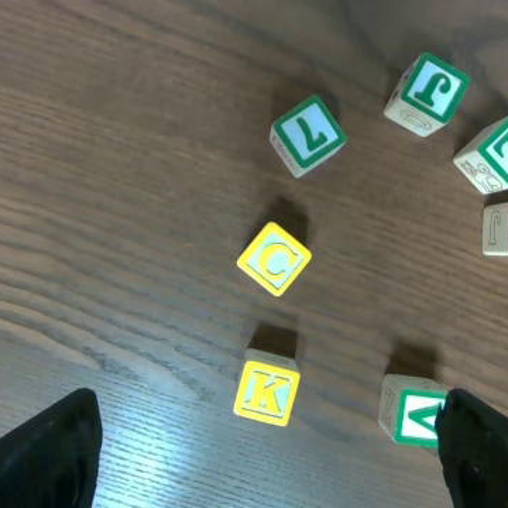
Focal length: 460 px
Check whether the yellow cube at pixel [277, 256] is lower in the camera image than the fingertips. No.
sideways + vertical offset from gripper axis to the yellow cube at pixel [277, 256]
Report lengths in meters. 0.006 metres right and 0.036 metres down.
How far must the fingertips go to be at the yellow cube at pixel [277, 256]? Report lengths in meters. 0.152 metres.
